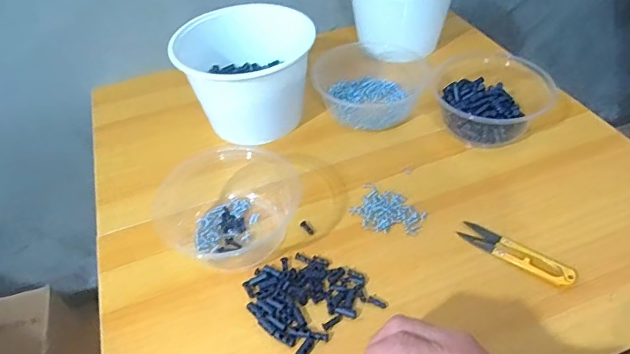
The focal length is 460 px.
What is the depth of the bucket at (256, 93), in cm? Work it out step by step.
Edge pixels: (168, 43), (314, 43)
True size ≈ 17.6 cm
Size in the image = 314 − 168 = 146 px
Distance from the camera = focal length × true size ÷ size in the image = 460 × 17.6 ÷ 146 = 55.5 cm
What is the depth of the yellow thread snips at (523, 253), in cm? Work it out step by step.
Edge pixels: (456, 231), (572, 284)
True size ≈ 11.7 cm
Size in the image = √((572 − 456)² + (284 − 231)²) = 128 px
Distance from the camera = focal length × true size ÷ size in the image = 460 × 11.7 ÷ 128 = 42.0 cm
